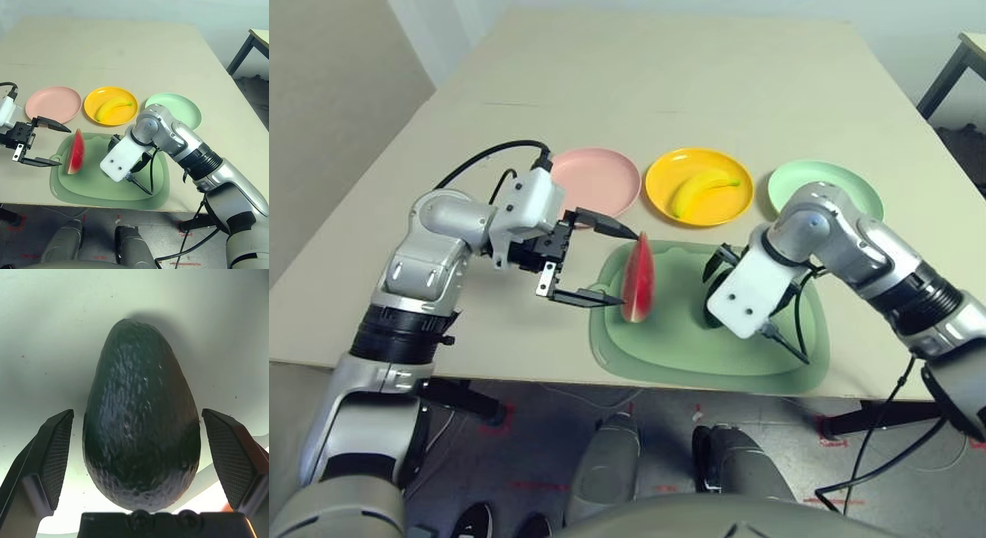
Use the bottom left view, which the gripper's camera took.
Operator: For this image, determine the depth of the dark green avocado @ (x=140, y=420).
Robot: Its depth is about 9.8 centimetres.
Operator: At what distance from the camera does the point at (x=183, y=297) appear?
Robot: Estimated at 12.6 centimetres.
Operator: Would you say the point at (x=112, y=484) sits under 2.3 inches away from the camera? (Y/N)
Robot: N
